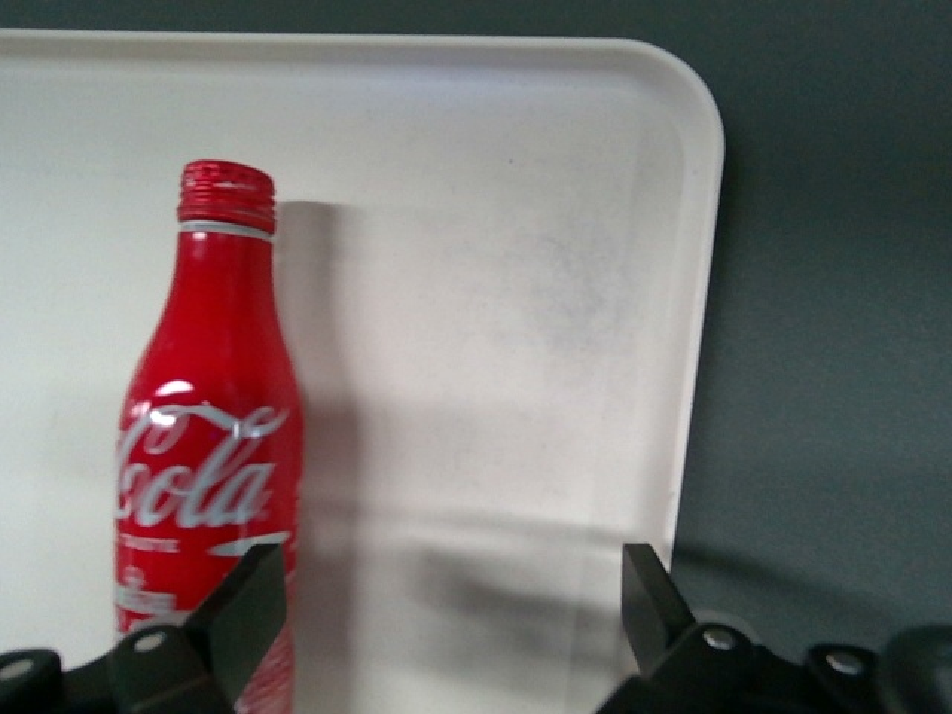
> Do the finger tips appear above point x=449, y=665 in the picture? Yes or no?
yes
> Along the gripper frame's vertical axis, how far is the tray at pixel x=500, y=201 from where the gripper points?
101 millimeters up
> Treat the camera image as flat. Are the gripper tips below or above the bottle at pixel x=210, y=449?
below
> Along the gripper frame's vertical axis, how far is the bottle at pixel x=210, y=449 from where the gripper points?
25 millimeters up
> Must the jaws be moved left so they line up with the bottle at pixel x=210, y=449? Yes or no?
yes
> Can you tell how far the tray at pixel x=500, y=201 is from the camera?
198 millimeters
